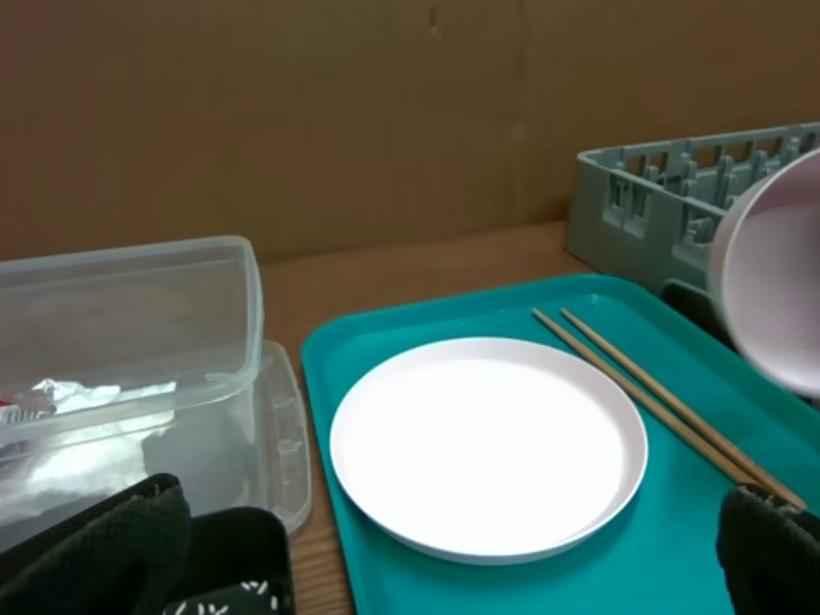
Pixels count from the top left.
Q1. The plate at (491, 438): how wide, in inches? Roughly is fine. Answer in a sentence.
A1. To fit around the plate at (491, 438), the fingers should spread 7 in.

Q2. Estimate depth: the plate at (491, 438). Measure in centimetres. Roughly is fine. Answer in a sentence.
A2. From the lens, the plate at (491, 438) is about 35 cm away.

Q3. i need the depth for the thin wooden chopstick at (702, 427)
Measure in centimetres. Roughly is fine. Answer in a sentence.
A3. Along the camera's viewing axis, the thin wooden chopstick at (702, 427) is 35 cm out.

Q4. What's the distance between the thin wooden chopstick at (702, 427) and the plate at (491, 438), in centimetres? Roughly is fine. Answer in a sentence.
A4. The plate at (491, 438) lies at a distance from the thin wooden chopstick at (702, 427) of about 14 cm.

